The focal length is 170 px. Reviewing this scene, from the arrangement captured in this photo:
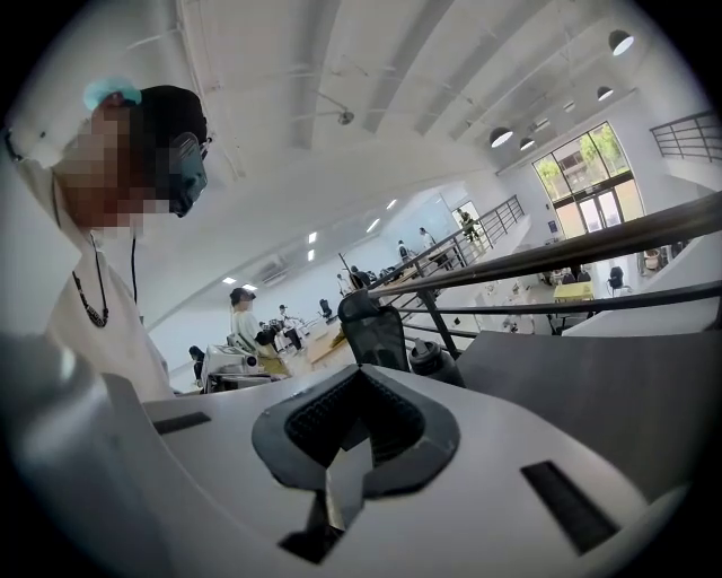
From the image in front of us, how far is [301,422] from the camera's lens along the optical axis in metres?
0.06

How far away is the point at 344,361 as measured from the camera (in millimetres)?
1312

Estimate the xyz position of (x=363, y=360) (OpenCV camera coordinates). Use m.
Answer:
(0.001, 0.520, 1.128)

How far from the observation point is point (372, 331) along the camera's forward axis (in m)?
1.04

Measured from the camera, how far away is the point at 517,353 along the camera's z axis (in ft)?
1.36

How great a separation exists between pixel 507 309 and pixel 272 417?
32.97 inches

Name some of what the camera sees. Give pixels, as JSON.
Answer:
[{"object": "mesh chair", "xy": [372, 329]}]

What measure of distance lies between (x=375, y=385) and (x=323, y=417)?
0.03m

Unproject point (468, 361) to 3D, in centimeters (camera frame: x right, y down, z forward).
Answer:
(37.8, 27.4, 53.0)

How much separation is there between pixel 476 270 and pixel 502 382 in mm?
415

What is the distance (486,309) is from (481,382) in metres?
0.39

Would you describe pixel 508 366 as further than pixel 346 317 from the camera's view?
No

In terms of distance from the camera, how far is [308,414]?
0.07 m

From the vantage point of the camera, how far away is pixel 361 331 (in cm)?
110.1

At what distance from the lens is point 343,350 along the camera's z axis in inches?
56.31

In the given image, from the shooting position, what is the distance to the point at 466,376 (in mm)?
479

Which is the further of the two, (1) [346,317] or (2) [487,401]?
(1) [346,317]
